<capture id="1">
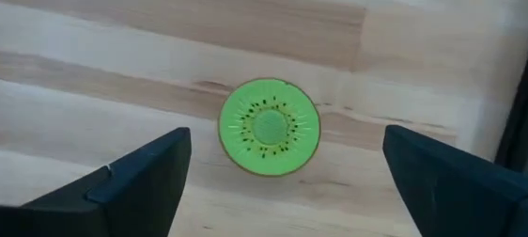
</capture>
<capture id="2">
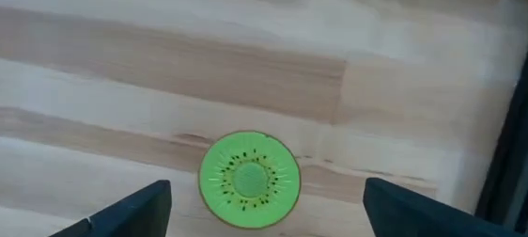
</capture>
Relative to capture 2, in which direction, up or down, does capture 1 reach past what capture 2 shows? Down.
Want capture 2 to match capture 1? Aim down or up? Down.
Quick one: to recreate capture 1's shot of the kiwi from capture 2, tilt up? No.
